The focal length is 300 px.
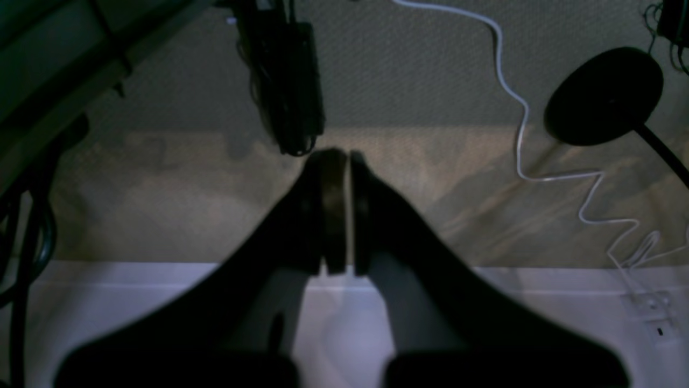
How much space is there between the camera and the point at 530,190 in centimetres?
35.9

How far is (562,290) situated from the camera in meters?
0.466

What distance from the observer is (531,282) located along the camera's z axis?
18.61 inches

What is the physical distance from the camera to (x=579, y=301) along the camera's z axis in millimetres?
459

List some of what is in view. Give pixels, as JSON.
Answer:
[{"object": "white cable", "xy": [519, 134]}]

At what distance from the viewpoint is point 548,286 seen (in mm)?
470

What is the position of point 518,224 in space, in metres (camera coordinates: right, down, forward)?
(0.235, 0.041, 0.400)

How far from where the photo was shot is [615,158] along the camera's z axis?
32.8 cm

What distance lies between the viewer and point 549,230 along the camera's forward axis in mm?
412

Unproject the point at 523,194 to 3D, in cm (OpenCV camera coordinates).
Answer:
(22.0, 0.0, 36.4)

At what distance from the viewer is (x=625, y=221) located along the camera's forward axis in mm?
400

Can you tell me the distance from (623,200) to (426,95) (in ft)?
1.025
